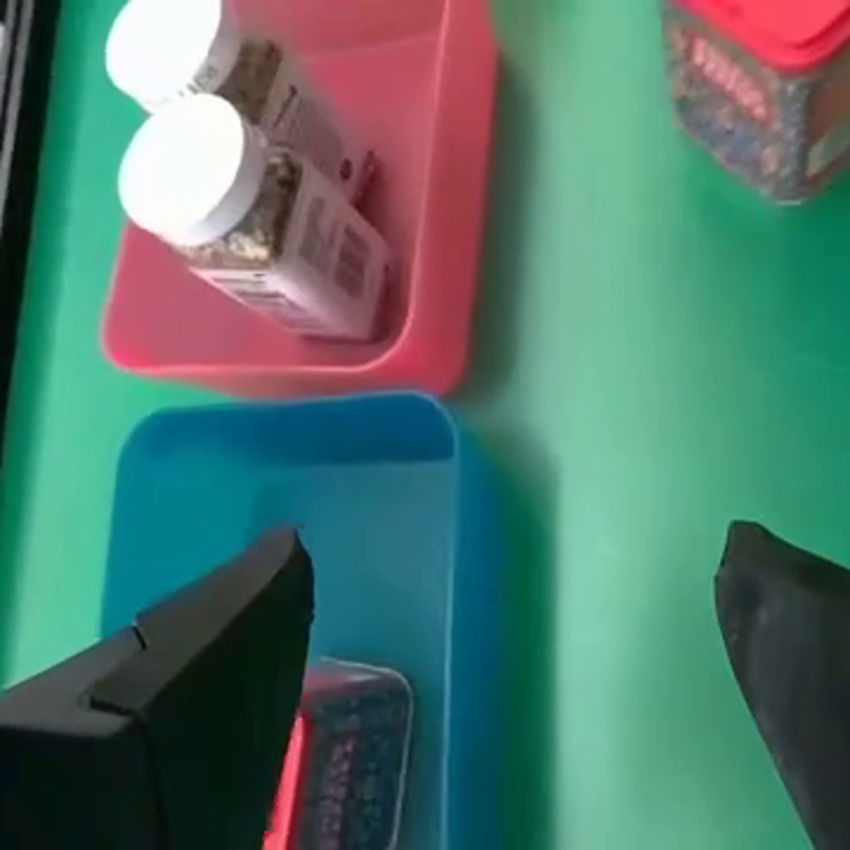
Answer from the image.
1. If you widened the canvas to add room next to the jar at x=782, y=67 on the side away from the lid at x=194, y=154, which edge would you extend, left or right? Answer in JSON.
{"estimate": "right"}
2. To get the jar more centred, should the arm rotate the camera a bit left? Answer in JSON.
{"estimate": "no"}
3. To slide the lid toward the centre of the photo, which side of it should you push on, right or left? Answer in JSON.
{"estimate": "left"}
